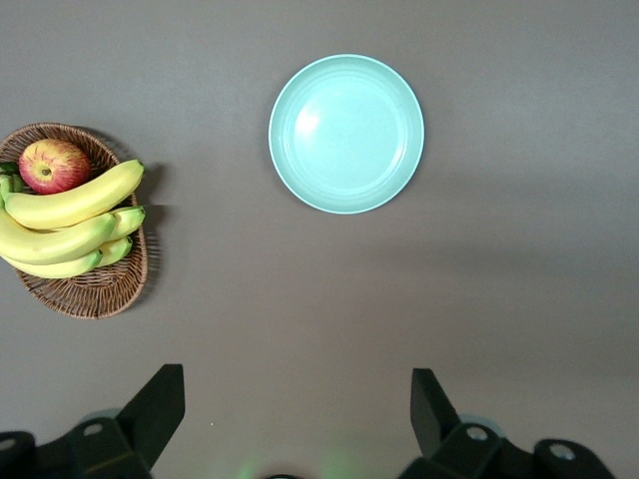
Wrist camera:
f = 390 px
Width-wise, the plate at pixel column 346, row 124 comes in at 198 millimetres.
The straight-line distance between the brown wicker basket at pixel column 101, row 293 and the plate at pixel column 346, row 124 is 442 millimetres.
The depth of the plate at pixel column 346, row 124 is 508 millimetres.
The brown wicker basket has a depth from the camera of 584 millimetres.
